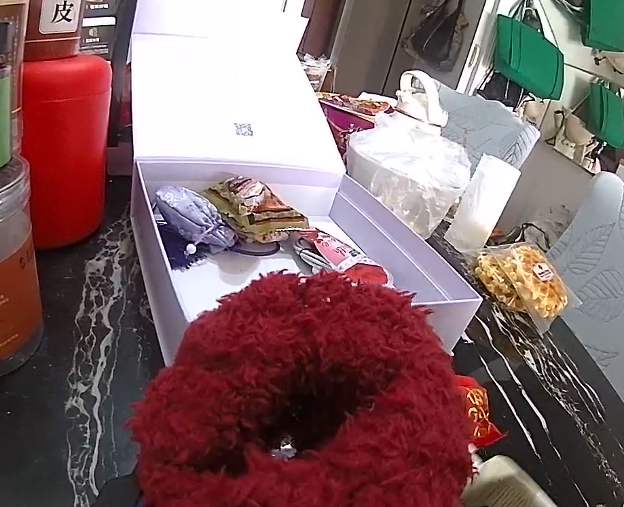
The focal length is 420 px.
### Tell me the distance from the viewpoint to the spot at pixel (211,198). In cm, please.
Looks like 37.3 cm.

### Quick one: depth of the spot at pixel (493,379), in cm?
31.6 cm from the camera.

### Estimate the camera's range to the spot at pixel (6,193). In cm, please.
Close to 15.9 cm.

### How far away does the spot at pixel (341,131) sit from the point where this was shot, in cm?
I'd estimate 61.4 cm.

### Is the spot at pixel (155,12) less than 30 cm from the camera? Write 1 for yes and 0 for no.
0

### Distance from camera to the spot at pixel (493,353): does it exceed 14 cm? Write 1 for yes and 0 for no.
1

